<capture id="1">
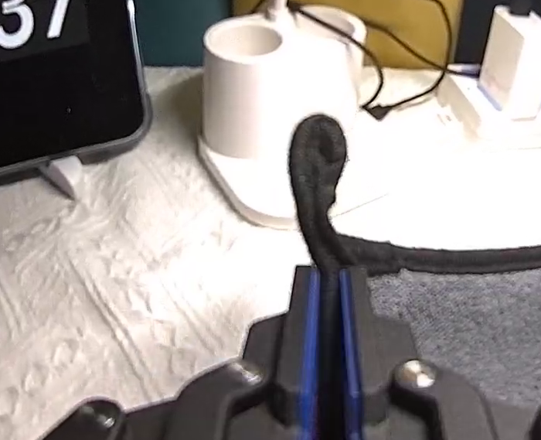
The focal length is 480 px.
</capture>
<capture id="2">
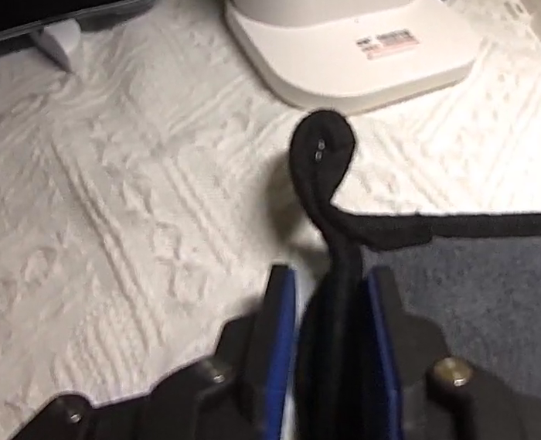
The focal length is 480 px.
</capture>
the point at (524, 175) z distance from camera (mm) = 162
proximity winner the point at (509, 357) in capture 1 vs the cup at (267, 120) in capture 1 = point at (509, 357) in capture 1
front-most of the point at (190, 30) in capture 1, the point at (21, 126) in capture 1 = point at (21, 126) in capture 1
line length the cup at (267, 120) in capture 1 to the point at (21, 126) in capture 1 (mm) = 141
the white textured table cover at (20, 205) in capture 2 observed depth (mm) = 153
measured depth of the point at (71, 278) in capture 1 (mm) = 208
